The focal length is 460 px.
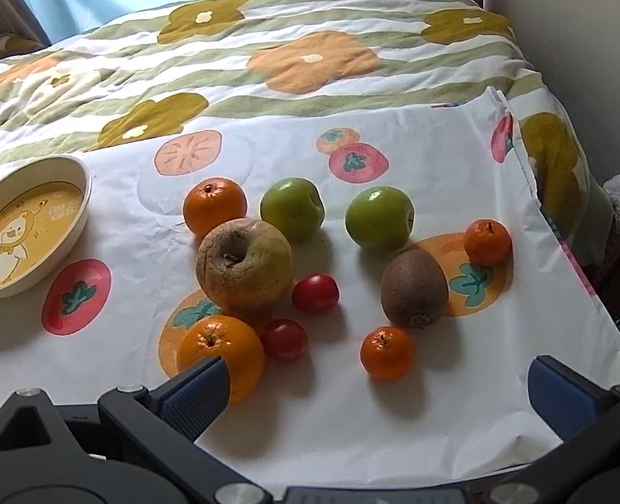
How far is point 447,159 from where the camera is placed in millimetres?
452

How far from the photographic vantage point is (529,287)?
12.21 inches

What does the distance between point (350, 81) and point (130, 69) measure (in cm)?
60.6

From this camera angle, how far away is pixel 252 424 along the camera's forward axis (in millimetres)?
304

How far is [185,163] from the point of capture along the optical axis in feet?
1.636

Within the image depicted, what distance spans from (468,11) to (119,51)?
0.970 metres

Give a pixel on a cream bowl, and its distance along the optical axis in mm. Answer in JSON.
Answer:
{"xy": [19, 232], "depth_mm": 457}

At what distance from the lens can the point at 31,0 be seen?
142.2 cm

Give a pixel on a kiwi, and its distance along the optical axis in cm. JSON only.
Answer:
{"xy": [415, 287], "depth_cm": 31.9}

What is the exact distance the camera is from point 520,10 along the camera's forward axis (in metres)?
1.140

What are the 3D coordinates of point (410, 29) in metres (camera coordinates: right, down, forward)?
(0.233, -0.546, 1.034)

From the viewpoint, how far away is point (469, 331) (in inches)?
12.86

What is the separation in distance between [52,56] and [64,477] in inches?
57.65

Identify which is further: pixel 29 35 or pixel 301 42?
pixel 29 35

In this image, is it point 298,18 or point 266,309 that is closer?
point 266,309

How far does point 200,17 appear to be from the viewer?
3.962 feet

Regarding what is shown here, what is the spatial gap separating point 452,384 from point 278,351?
0.403 ft

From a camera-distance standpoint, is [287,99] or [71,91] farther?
[71,91]

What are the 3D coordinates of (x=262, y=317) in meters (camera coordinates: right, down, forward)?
(-0.035, 0.048, 0.343)

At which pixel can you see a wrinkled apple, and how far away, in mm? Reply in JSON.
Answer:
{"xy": [243, 264], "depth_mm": 326}
